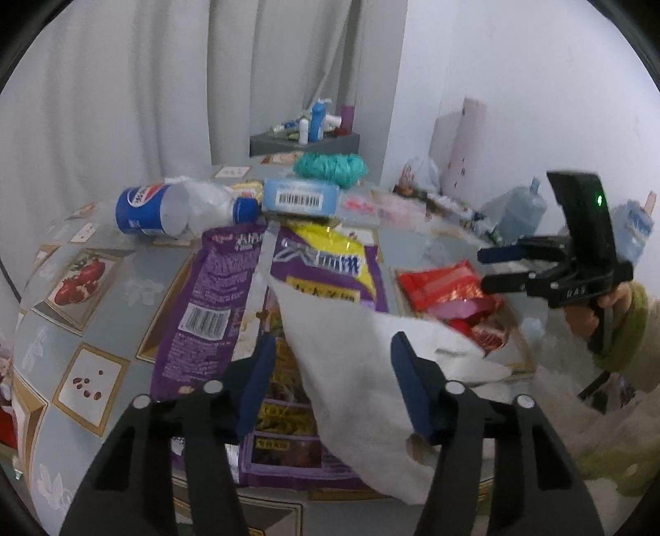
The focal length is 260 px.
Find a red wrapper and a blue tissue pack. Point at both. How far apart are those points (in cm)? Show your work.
Red wrapper: at (446, 285), depth ≈ 22.0 cm
Blue tissue pack: at (301, 198), depth ≈ 24.9 cm
Difference in the image plane ≈ 16.2 cm
Depth difference = 24.9 - 22.0 = 2.9 cm
Straight-line distance = sqrt(difference in the image plane^2 + depth difference^2) = sqrt(16.2^2 + 2.9^2) = 16.5 cm
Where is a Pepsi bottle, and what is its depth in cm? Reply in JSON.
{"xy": [165, 210], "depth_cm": 23.4}
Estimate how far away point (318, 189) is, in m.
0.259
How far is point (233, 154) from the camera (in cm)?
99.1
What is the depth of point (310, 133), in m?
0.975
